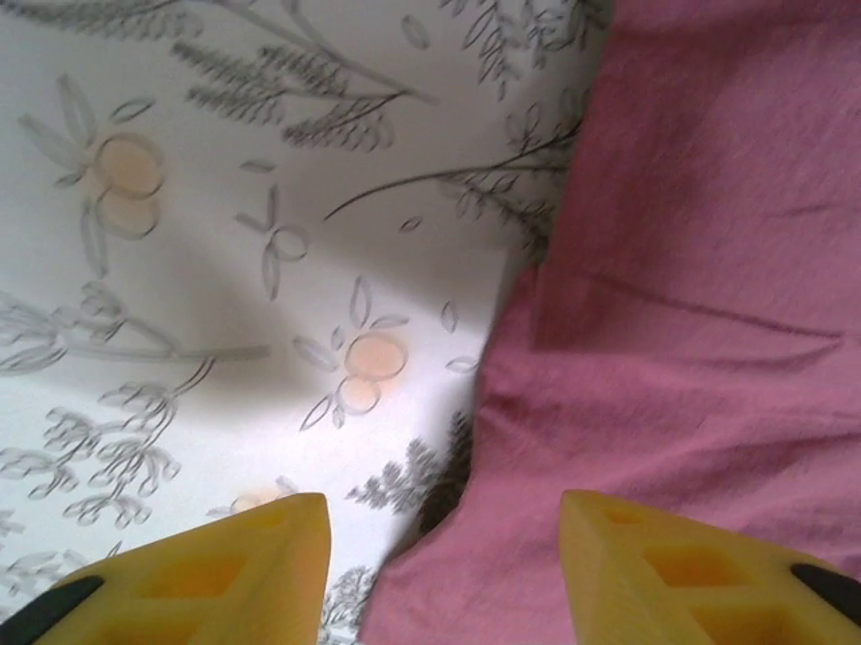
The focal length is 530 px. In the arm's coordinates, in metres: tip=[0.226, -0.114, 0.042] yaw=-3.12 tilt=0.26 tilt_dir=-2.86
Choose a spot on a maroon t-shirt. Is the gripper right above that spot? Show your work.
Maroon t-shirt: pixel (700, 309)
Spot straight below the gripper: (410, 423)
Error right in the picture ~ 0.050 m
Error up in the picture ~ 0.033 m
Picture right, in the arm's axes = (cos(yaw), sin(yaw)) = (cos(-3.12), sin(-3.12)) = (-1.000, -0.022)
Picture up, in the arm's axes = (-sin(yaw), cos(yaw)) = (0.022, -1.000)
Move = error right * picture right + error up * picture up = 0.050 * (-1.000, -0.022) + 0.033 * (0.022, -1.000) = (-0.049, -0.034) m
New position = tip + move = (0.226, -0.114) + (-0.049, -0.034) = (0.177, -0.148) m
Length of the move = sqrt((-0.049)**2 + (-0.034)**2) = 0.060 m
Lined up (within 0.02 m)? 0.060 >= 0.02, so no
